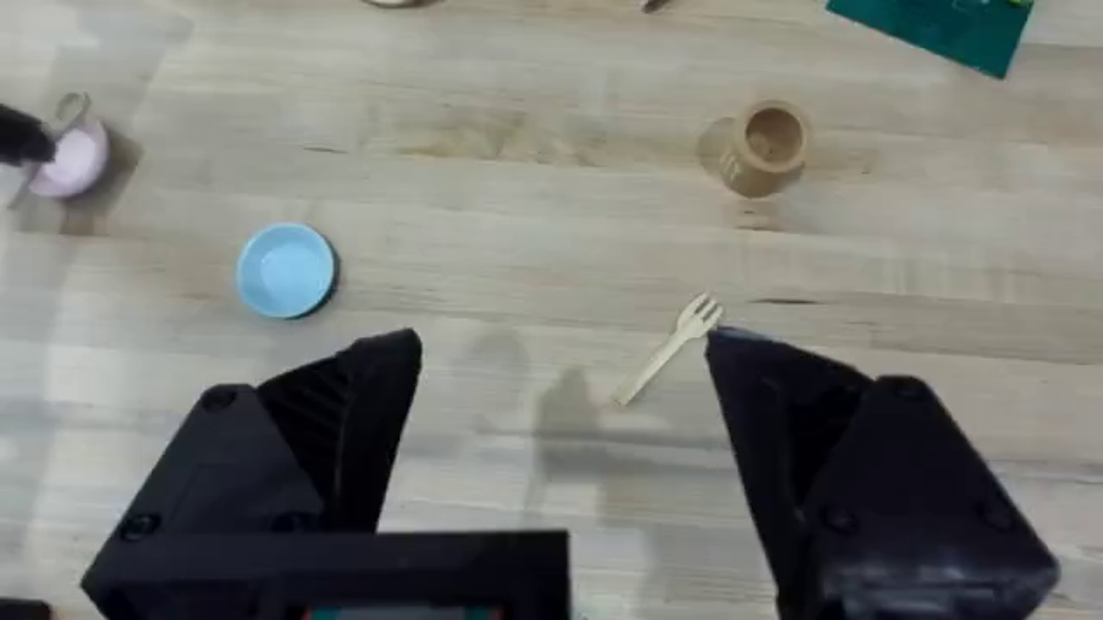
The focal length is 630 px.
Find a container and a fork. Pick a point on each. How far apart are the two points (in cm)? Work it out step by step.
Container: pixel (757, 147), depth: about 50.5 cm
Fork: pixel (671, 347), depth: about 50.2 cm
Difference in the image plane: about 17.4 cm
Depth difference = 50.5 - 50.2 = 0.3 cm
Distance = sqrt(difference in the image plane^2 + depth difference^2) = sqrt(17.4^2 + 0.3^2) = 17.4 cm
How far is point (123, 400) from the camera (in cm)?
50.9
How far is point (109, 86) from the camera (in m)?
0.554
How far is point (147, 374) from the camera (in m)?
0.512
